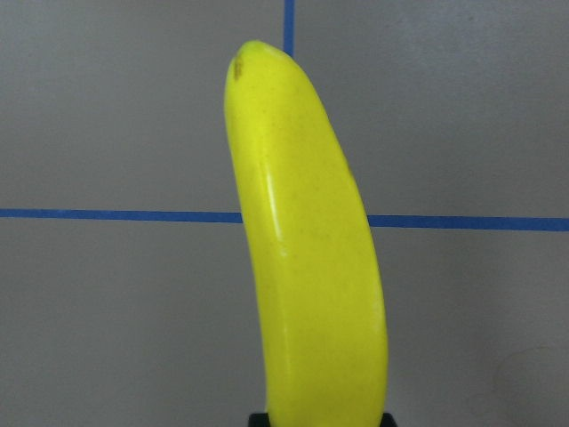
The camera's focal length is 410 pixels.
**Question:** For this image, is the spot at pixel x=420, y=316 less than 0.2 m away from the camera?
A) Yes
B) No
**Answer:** B)

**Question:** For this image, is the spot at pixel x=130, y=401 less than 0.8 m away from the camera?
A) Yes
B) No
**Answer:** A)

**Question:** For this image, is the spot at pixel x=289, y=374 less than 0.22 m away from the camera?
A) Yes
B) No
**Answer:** A)

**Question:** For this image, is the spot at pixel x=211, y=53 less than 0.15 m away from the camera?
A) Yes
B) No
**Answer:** B)

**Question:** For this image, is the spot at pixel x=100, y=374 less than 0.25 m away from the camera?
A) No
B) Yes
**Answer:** A)

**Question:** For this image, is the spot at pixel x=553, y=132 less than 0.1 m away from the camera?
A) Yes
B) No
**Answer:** B)

